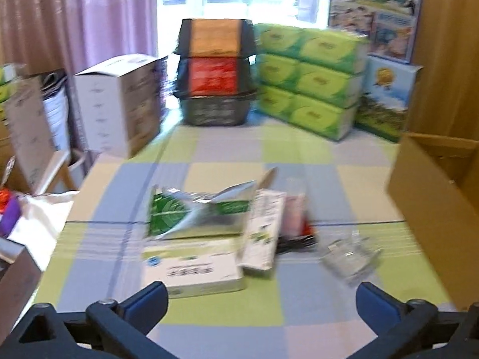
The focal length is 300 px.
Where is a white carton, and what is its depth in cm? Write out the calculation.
Location: (263, 226)
Edges: (246, 227), (278, 233)
Size in pixels = sqrt((278 - 246)^2 + (233 - 227)^2) = 33 px
Real size: about 4.4 cm
Distance = focal length * real size / size in pixels = 300 * 4.4 / 33 = 40.0 cm
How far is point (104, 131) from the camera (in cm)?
53.3
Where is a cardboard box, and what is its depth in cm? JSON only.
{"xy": [120, 90], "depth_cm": 46.5}
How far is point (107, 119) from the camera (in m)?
0.51
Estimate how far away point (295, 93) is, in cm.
66.6
